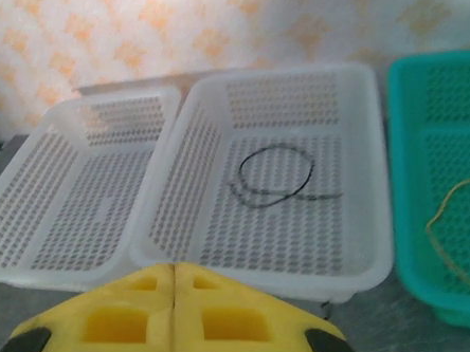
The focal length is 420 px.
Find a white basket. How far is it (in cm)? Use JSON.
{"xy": [322, 249], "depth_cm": 48.8}
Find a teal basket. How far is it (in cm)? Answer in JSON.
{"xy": [451, 96], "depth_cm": 54.7}
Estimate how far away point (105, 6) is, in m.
0.65
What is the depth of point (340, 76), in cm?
58.7
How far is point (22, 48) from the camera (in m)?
0.76
